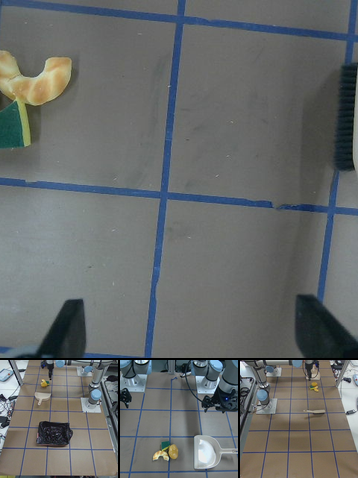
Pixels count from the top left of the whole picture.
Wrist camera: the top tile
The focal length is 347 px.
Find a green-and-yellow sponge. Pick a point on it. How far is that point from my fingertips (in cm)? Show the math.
Where the fingertips would meet: at (187, 304), depth: about 16.0 cm
Green-and-yellow sponge: at (5, 128), depth: about 43.6 cm
Ahead = object depth - fingertip depth = 43.6 - 16.0 = 27.6 cm
Right of the fingertips: about -20.9 cm
Down from the fingertips: about -12.3 cm
Straight-line distance = sqrt(ahead^2 + right^2 + down^2) = sqrt(27.6^2 + (-20.9)^2 + (-12.3)^2) = 36.7 cm
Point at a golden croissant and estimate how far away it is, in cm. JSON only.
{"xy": [35, 92], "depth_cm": 43.9}
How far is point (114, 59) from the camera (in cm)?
46.3
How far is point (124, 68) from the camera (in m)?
0.464
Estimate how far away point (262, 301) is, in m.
0.492
